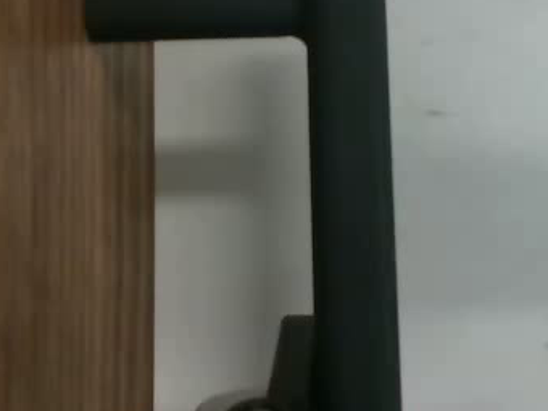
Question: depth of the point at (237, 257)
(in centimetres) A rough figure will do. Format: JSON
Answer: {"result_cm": 25}

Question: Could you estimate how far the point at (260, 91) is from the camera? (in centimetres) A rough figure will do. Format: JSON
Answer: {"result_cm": 26}

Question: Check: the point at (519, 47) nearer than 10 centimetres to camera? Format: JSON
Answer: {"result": false}

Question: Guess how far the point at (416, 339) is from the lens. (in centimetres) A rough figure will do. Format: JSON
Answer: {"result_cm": 24}

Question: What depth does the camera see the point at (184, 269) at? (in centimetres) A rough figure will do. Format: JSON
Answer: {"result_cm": 25}

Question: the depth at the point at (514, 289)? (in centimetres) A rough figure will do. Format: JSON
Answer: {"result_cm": 24}

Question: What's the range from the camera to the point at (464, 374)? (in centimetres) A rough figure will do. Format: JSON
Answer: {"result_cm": 24}

